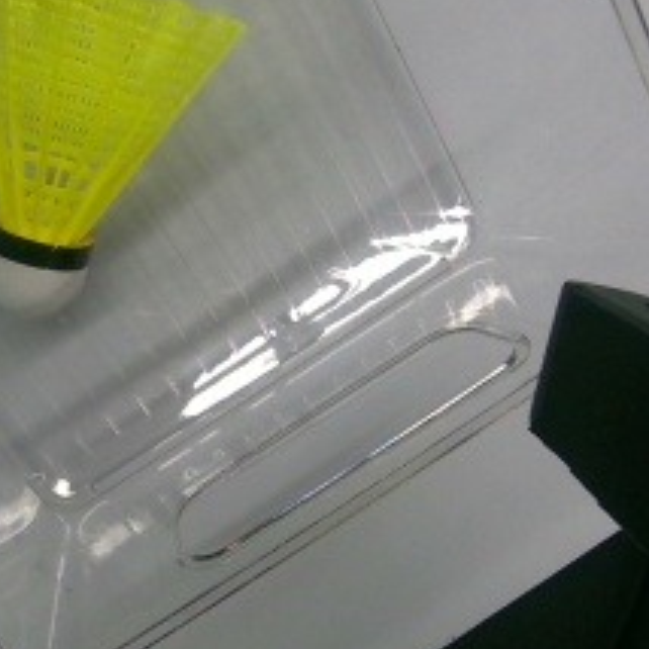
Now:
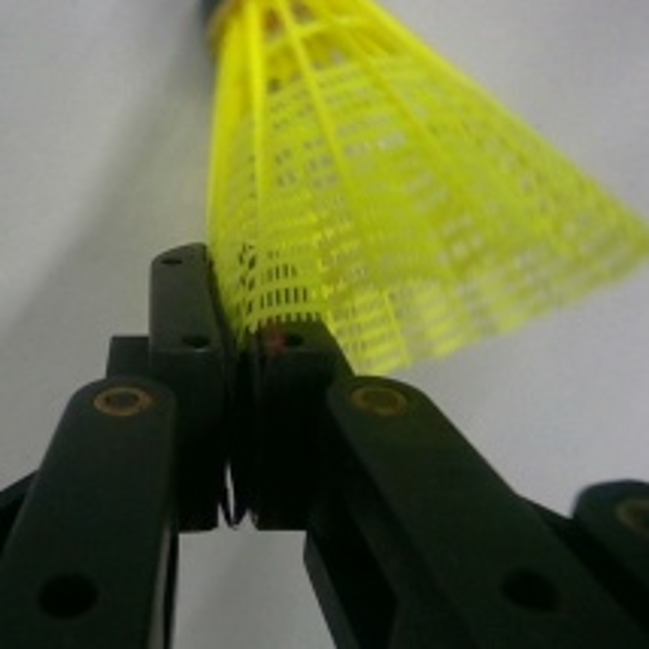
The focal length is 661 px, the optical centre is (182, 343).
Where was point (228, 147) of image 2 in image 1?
out of view
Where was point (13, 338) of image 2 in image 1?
out of view
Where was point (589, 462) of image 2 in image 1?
out of view
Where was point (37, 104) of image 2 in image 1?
out of view
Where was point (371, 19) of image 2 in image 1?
out of view
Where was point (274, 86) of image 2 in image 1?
out of view
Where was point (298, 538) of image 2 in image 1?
out of view
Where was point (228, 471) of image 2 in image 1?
out of view
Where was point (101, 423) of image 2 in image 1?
on the gripper
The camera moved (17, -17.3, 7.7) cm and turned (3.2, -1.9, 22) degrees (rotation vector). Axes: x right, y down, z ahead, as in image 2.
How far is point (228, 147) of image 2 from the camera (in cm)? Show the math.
Match in image 1: out of view, so can't triangulate
Estimated depth ~ 10.4 cm
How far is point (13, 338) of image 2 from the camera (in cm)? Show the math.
Match in image 1: out of view, so can't triangulate
Estimated depth ~ 12.0 cm
